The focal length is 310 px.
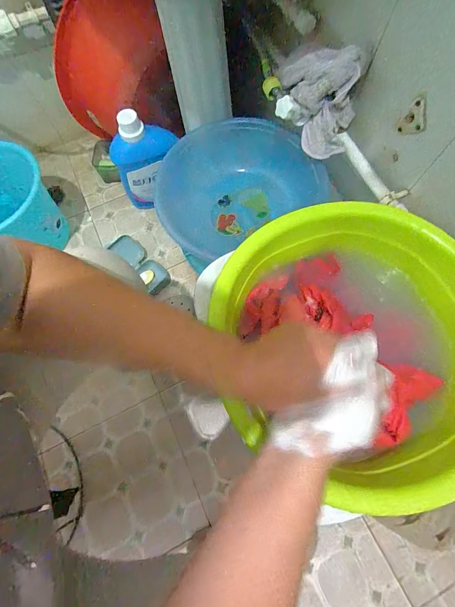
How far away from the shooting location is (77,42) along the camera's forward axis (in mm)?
702

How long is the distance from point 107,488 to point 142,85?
1019 millimetres

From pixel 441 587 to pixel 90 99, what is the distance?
1415 millimetres

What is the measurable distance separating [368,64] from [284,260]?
35.8cm

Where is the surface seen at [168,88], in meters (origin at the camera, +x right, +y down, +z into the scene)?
(-0.164, -0.596, 0.802)

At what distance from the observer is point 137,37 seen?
664 millimetres

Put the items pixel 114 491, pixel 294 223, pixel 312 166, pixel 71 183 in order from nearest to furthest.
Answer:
pixel 294 223
pixel 312 166
pixel 114 491
pixel 71 183

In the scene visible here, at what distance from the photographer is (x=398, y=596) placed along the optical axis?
2.196ft

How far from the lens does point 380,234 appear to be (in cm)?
41.1

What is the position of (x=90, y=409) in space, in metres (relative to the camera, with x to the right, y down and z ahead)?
(-0.340, 0.257, 0.795)

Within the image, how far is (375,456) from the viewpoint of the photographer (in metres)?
0.38

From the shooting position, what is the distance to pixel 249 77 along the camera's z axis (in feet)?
2.58

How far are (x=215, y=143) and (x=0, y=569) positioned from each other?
0.70 m

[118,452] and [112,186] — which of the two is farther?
[112,186]

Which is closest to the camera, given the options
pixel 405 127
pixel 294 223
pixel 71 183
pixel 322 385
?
pixel 322 385

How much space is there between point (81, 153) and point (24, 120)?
0.17m

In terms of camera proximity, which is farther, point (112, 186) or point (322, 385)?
point (112, 186)

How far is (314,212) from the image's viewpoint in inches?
15.98

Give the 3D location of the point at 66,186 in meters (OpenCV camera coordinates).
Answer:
(-0.505, -0.371, 0.937)

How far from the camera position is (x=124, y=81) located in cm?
79.6

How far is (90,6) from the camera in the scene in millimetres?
617

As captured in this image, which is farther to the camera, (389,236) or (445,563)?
(445,563)

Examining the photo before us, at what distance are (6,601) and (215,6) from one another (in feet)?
2.90
